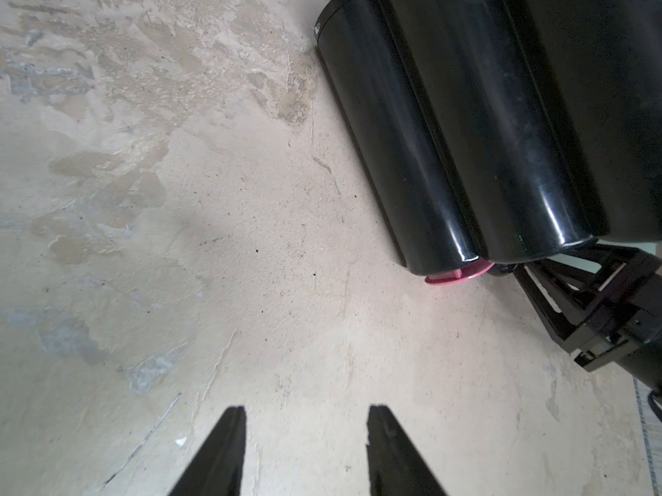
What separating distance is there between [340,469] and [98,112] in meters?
0.227

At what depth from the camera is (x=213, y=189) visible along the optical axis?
178mm

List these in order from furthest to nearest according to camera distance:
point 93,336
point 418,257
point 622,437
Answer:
point 622,437 → point 418,257 → point 93,336

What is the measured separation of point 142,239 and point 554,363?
45.0 centimetres

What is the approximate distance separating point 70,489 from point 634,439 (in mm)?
696

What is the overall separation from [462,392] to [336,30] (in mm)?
286

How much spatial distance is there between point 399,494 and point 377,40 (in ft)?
0.748

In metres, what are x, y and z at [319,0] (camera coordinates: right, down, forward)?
(-0.010, -0.198, 0.267)

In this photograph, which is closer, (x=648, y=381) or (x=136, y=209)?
(x=136, y=209)

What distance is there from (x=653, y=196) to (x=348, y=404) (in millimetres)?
183

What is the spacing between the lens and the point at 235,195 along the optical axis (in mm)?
185

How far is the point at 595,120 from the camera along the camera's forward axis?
0.154 meters

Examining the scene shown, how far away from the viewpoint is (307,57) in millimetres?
245

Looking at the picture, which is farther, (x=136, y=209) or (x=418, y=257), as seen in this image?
(x=418, y=257)

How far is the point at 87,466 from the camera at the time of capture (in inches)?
4.85

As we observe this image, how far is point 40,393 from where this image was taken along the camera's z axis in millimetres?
118

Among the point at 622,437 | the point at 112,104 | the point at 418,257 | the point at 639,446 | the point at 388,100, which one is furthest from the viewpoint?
the point at 639,446

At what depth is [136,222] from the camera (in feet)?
0.493

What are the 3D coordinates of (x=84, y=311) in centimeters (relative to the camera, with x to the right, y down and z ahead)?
(-10.7, 2.6, 13.1)

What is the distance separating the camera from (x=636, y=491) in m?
0.470

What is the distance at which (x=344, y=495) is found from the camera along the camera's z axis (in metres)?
0.191

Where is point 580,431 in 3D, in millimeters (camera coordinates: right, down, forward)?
(293, 203, 400)

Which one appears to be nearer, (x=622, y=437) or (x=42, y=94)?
(x=42, y=94)
